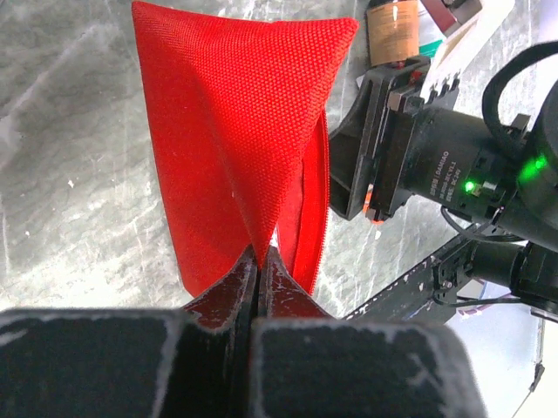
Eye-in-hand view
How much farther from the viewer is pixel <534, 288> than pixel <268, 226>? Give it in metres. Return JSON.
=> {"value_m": 0.306}
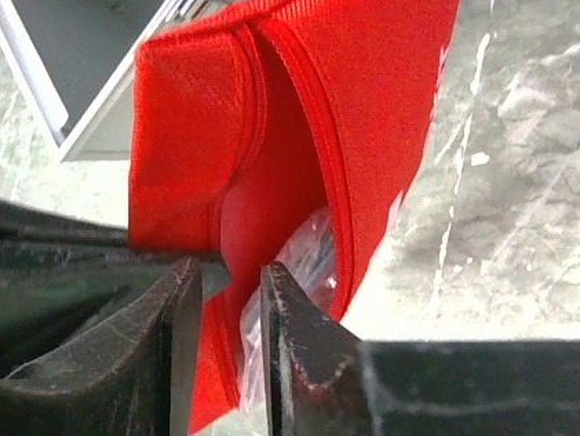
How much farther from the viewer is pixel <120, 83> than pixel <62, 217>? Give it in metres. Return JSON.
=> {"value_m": 0.101}
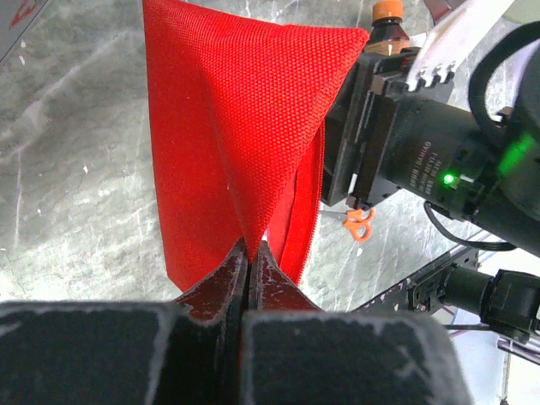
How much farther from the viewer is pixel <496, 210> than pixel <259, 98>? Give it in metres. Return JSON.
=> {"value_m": 0.059}
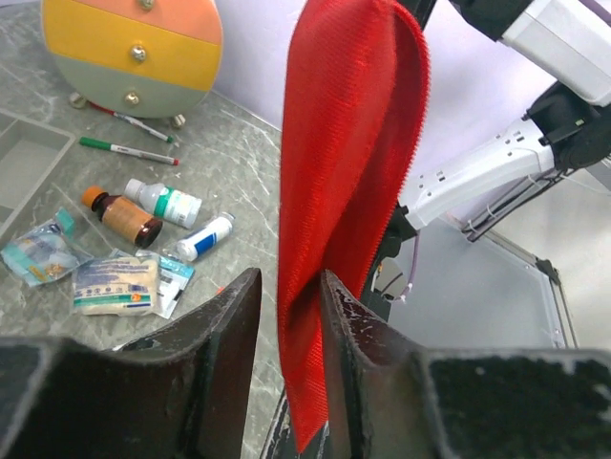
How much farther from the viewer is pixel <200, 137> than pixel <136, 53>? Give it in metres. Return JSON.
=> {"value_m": 0.156}
